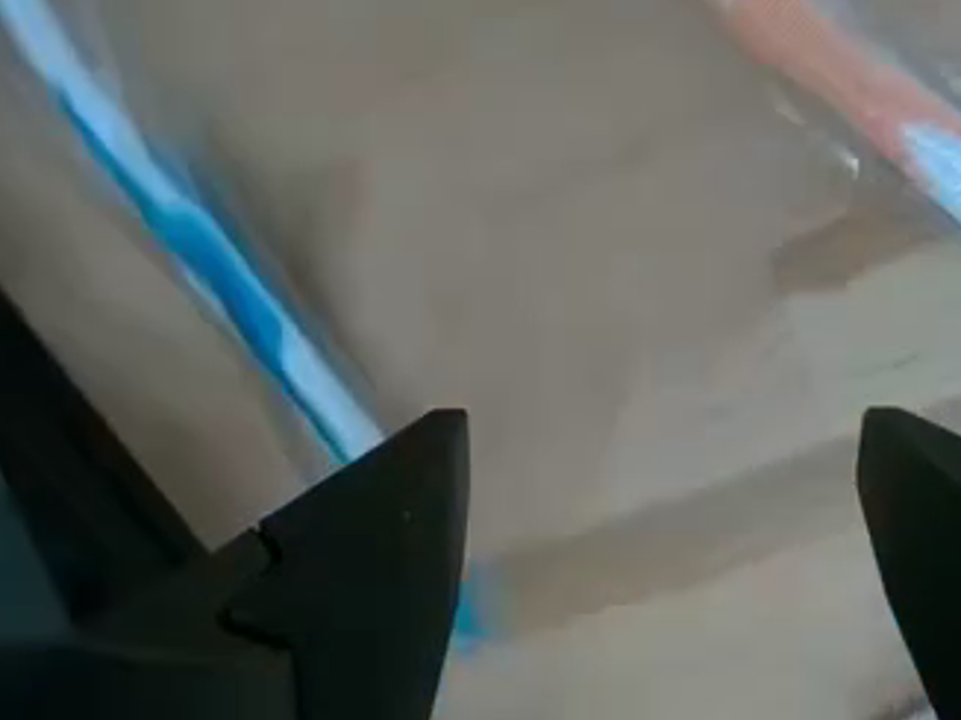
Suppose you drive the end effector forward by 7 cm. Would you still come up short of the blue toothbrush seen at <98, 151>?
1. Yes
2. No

2

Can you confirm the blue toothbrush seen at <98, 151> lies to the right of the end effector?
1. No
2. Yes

1

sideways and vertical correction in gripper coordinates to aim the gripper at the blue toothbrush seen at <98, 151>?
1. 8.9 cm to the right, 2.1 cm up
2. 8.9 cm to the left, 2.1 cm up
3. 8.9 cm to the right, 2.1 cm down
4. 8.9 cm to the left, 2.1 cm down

2

